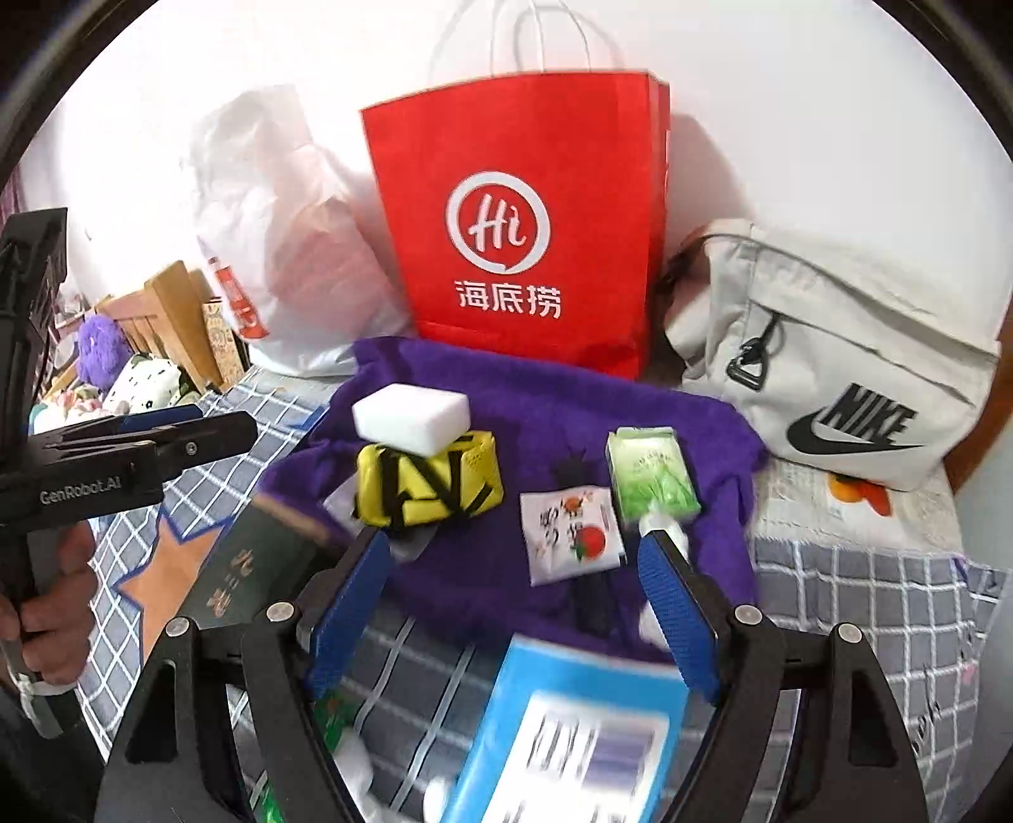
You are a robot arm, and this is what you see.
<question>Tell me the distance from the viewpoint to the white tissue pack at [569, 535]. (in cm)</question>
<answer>It's 23.9 centimeters away.</answer>
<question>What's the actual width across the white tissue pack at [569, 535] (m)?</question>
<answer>Maybe 0.061 meters.</answer>
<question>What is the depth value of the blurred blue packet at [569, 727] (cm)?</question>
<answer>12.8 centimeters.</answer>
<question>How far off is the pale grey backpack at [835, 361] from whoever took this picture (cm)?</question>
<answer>20.8 centimeters.</answer>
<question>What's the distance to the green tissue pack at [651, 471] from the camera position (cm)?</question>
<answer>Around 24.8 centimeters.</answer>
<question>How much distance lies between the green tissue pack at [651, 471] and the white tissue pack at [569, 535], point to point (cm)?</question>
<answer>I'd say 6.9 centimeters.</answer>
